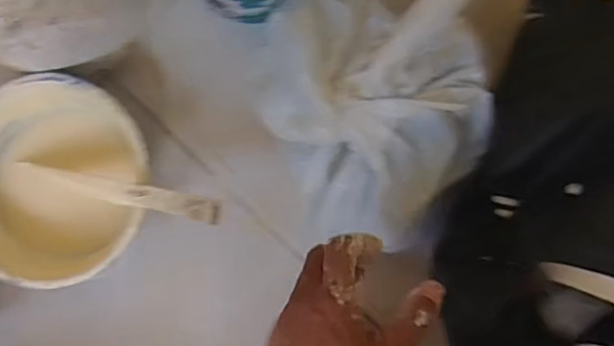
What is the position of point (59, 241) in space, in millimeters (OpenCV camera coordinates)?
(-259, 72, 568)

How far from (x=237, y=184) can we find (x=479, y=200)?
0.771 feet

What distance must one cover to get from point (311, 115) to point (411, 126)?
0.08m

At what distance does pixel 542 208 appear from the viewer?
442 millimetres

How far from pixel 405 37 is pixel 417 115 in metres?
0.06

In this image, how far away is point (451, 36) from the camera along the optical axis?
44.4cm

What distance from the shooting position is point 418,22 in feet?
1.43

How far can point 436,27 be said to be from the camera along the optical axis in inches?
17.16

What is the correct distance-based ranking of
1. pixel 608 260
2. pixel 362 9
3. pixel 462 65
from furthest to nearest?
pixel 362 9
pixel 462 65
pixel 608 260

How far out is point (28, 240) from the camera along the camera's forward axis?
561 millimetres

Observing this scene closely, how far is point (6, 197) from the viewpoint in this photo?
0.57 meters

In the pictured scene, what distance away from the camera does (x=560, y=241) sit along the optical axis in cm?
42.9

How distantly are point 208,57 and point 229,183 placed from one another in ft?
0.43

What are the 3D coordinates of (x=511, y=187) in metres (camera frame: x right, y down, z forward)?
(0.156, 0.012, 0.461)

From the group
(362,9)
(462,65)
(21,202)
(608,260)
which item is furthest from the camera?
(21,202)

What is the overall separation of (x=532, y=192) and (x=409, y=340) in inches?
6.65

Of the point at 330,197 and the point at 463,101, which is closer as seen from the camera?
the point at 463,101

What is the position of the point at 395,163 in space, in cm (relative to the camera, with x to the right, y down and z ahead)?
(6.8, -0.7, 46.0)

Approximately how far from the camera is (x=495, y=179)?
47.0 centimetres

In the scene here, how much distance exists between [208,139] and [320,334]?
0.30 m

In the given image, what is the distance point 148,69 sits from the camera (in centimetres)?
59.6

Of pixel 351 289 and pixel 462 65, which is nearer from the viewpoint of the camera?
pixel 351 289
